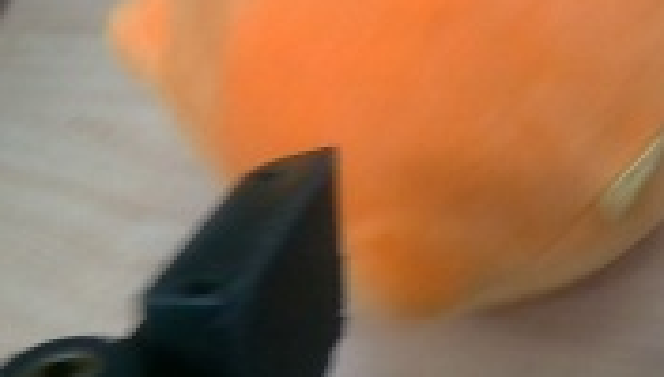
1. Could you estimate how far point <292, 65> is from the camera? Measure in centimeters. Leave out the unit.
13.0
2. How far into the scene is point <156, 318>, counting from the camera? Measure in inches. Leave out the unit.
2.9
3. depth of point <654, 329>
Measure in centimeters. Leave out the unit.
17.6
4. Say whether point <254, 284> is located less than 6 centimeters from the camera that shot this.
Nope.
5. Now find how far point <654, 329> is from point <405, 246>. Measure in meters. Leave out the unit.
0.078
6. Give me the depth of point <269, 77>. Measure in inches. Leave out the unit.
5.2
